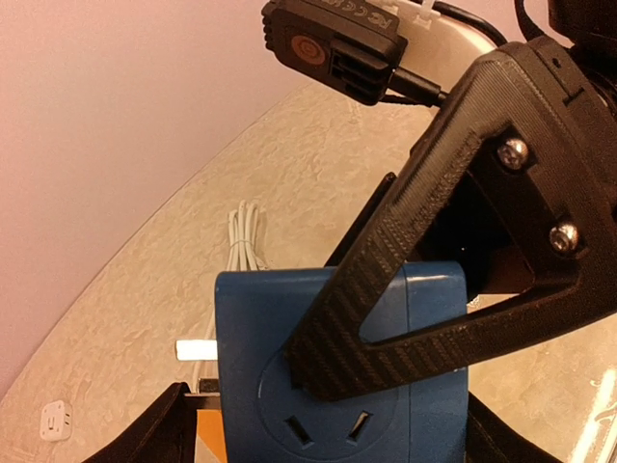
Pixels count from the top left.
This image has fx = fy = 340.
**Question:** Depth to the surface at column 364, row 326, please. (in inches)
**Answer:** Around 2.8 inches

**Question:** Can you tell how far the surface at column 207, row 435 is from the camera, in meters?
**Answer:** Around 0.230 meters

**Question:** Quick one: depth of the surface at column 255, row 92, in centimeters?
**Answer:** Around 66.5 centimeters

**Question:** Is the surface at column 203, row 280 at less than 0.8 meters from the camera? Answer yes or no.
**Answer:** Yes

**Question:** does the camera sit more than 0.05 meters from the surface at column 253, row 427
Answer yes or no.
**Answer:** Yes

